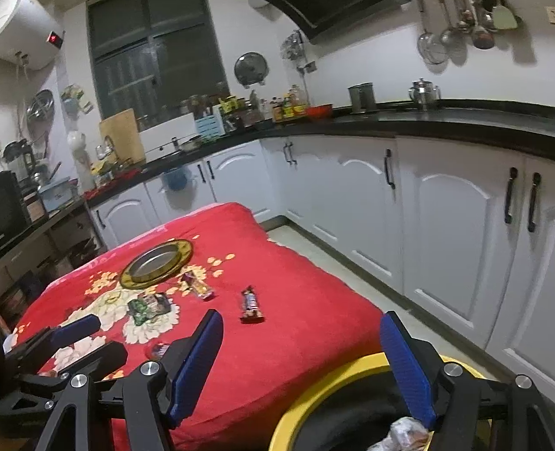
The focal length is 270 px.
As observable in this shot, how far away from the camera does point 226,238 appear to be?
1.909 feet

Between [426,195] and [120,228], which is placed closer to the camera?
[426,195]

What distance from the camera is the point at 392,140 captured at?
2.266ft

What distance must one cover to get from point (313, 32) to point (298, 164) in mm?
991

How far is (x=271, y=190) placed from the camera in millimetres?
1870

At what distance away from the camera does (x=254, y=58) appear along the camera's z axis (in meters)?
2.00

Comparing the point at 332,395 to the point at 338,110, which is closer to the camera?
the point at 332,395

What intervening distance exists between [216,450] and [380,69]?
1626 millimetres

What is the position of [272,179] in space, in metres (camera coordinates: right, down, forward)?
(-0.040, -0.320, 1.842)

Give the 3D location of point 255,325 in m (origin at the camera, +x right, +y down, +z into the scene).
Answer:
(-0.031, 0.129, 0.329)

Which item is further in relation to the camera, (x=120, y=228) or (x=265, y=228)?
(x=265, y=228)

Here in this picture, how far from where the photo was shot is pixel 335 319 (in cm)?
31.0

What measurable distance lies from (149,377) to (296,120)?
4.572 feet

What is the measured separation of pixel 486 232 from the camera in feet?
1.59

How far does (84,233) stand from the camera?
1428mm

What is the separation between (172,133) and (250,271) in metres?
1.98

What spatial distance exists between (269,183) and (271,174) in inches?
2.64

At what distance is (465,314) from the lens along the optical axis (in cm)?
61.3

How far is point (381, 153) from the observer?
756mm

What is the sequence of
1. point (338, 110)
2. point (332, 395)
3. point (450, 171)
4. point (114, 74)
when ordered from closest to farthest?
point (332, 395) → point (450, 171) → point (338, 110) → point (114, 74)

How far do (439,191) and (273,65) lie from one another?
2081 millimetres

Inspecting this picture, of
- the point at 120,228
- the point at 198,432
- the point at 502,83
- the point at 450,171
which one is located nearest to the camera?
the point at 198,432

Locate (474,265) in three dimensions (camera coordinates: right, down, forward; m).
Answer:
(0.505, 0.095, 0.542)
